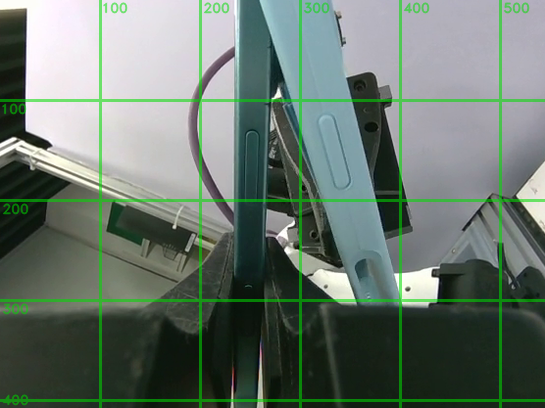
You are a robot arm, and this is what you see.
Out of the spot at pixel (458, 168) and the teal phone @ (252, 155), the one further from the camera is the spot at pixel (458, 168).
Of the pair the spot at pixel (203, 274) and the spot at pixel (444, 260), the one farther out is the spot at pixel (444, 260).
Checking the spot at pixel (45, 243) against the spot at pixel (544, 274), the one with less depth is the spot at pixel (544, 274).
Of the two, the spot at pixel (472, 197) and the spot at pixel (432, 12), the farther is the spot at pixel (472, 197).
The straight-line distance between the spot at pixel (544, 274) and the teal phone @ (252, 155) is 58.1 cm.
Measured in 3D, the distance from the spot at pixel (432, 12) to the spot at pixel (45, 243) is 337.0 cm.
